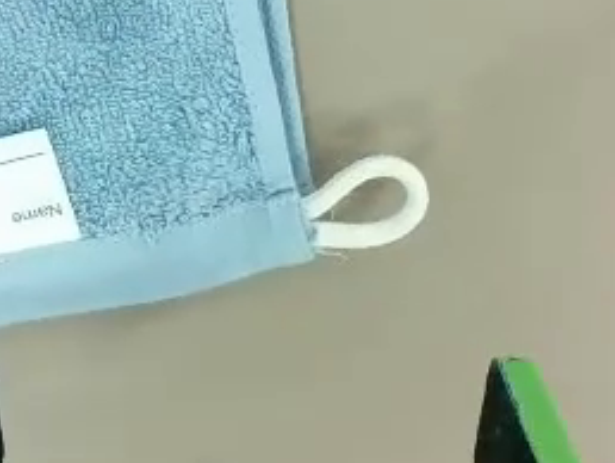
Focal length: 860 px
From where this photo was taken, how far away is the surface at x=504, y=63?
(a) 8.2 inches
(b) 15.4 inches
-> a
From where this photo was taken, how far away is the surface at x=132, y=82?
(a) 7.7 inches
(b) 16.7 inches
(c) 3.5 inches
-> a
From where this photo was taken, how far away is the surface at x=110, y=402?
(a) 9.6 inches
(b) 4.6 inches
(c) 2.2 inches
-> a
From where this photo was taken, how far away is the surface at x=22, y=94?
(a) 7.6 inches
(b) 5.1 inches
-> a
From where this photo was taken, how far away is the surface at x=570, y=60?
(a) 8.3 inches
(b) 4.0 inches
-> a
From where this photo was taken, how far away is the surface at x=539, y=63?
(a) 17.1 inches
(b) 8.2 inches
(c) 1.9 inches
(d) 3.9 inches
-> b
